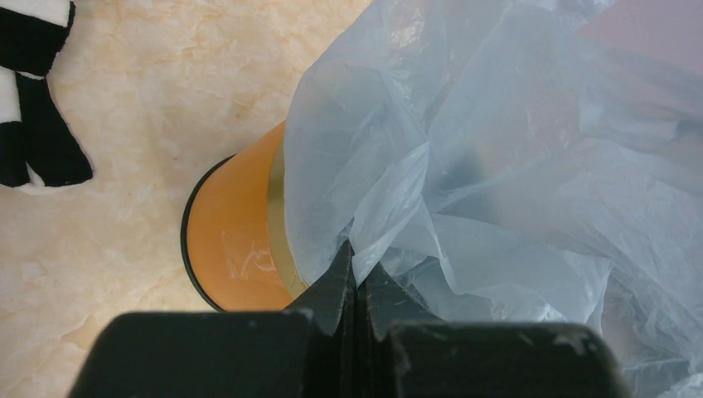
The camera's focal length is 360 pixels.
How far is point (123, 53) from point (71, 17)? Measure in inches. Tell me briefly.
2.5 inches or so.
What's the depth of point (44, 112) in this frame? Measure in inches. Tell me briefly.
Looks like 13.7 inches.
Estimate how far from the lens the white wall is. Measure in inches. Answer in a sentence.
I don't see the white wall anywhere in the frame.
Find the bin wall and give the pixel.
(233, 241)
